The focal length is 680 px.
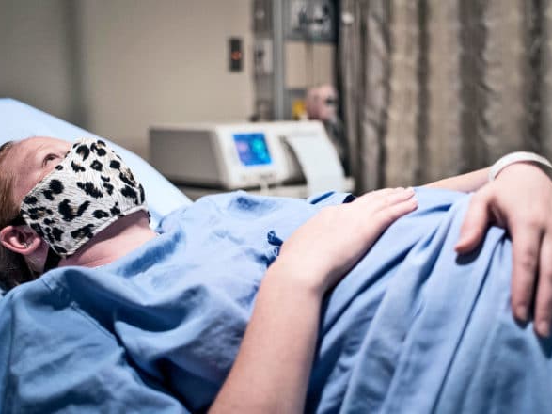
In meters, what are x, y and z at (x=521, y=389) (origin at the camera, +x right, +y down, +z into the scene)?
(0.26, 0.19, 0.71)

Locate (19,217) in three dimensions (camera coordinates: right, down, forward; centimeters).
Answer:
(-40, 2, 109)

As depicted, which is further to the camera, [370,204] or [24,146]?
[24,146]

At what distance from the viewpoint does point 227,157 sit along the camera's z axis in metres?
2.02

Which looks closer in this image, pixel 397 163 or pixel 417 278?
pixel 417 278

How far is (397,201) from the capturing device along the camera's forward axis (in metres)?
0.95

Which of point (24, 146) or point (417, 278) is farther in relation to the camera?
point (24, 146)

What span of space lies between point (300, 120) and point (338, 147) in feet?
0.70

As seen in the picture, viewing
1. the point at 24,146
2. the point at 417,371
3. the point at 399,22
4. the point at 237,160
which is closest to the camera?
the point at 417,371

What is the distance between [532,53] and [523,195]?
1580mm

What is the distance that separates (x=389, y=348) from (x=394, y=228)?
192 mm

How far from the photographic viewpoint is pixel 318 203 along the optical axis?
115 centimetres

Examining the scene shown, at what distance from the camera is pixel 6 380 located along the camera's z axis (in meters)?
0.81

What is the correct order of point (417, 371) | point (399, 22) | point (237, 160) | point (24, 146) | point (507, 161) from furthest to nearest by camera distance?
point (399, 22) > point (237, 160) > point (24, 146) > point (507, 161) > point (417, 371)

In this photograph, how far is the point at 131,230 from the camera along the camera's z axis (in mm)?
1126

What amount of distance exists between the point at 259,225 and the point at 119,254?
23 centimetres

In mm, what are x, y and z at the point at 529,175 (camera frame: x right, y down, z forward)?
(313, -39, 826)

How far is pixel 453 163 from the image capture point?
7.84 feet

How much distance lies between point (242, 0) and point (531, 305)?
207cm

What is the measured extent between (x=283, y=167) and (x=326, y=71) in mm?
725

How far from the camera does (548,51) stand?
82.3 inches

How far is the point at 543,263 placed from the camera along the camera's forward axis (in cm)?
71

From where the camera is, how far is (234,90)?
2580mm
